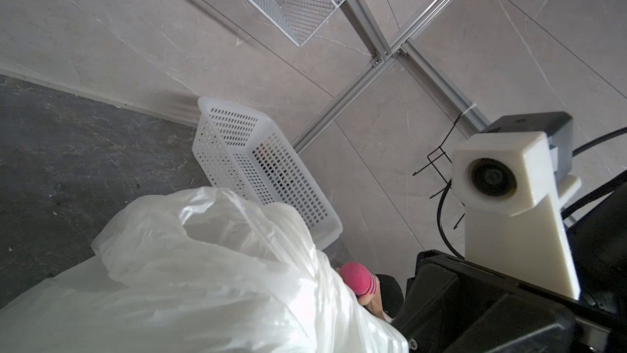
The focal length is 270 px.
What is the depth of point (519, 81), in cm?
67.4
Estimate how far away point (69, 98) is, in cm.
43.3
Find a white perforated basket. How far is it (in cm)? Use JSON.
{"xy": [257, 168], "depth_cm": 71.5}
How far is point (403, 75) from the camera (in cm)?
83.0
